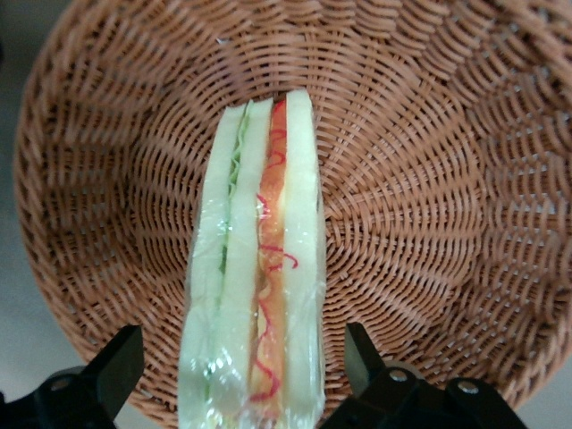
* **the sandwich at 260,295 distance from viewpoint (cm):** 12
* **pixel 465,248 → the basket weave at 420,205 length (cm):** 4
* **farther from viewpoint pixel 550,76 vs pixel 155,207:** pixel 155,207
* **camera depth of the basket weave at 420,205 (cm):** 19
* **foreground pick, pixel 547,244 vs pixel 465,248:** pixel 547,244
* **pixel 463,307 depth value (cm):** 21
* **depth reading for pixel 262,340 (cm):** 12
